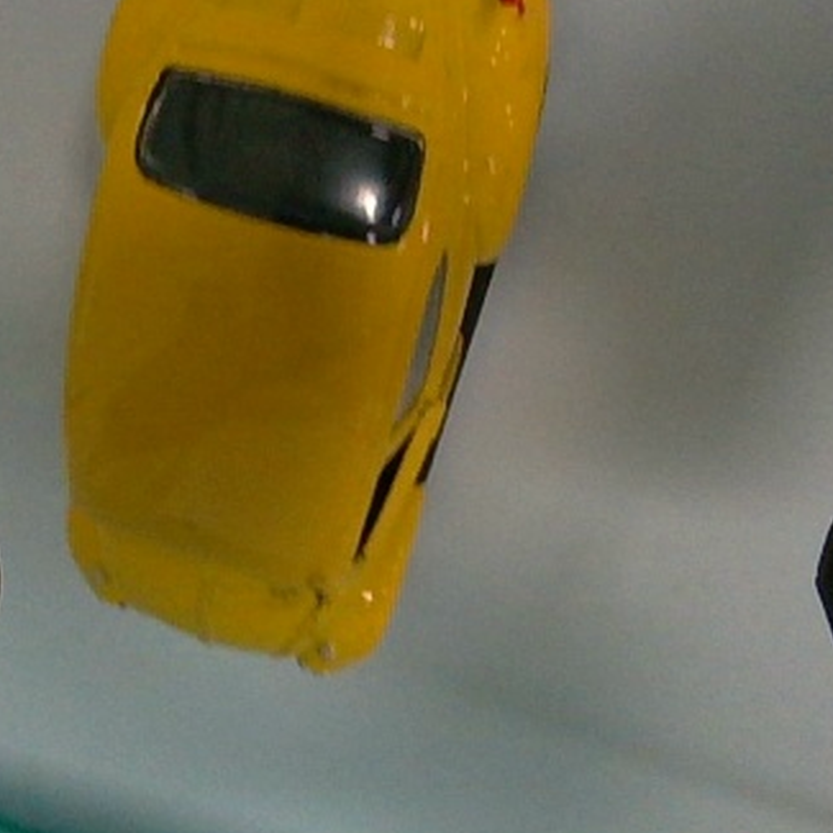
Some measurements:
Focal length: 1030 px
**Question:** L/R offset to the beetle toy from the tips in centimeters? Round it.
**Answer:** left by 1

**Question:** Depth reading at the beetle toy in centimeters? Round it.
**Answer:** 9

